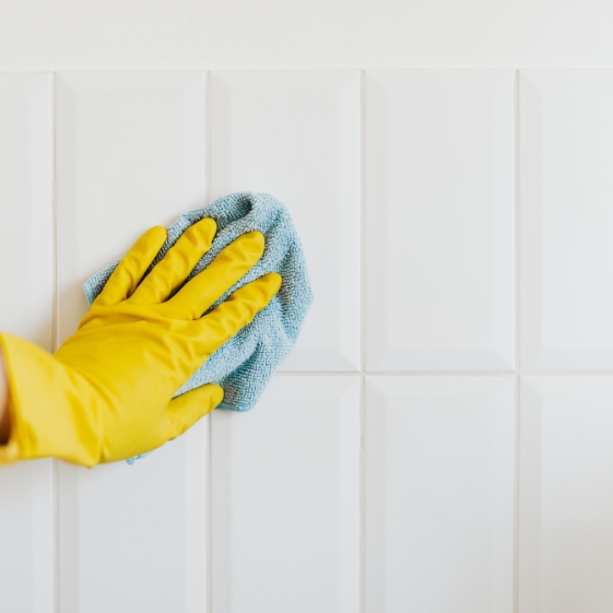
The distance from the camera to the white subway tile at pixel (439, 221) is 562 millimeters.
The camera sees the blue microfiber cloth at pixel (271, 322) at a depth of 539 millimeters.
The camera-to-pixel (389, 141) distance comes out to 560 millimeters.
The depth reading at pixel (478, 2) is 561 millimeters.
